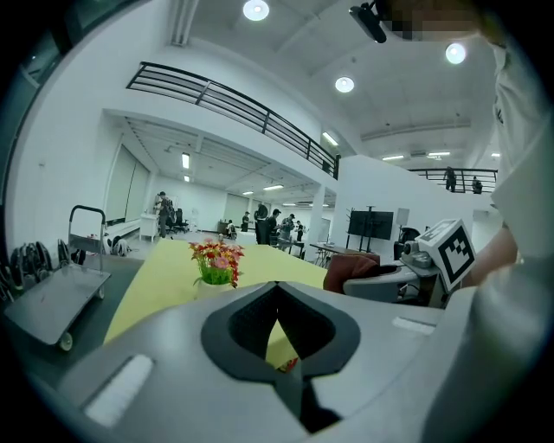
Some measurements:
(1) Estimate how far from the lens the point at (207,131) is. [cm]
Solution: ~189.3 cm.
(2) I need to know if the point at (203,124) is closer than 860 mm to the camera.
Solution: No.
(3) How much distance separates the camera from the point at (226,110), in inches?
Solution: ~83.2 in.
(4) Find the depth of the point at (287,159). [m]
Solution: ~2.954 m.
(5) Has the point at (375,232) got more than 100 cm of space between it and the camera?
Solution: Yes.
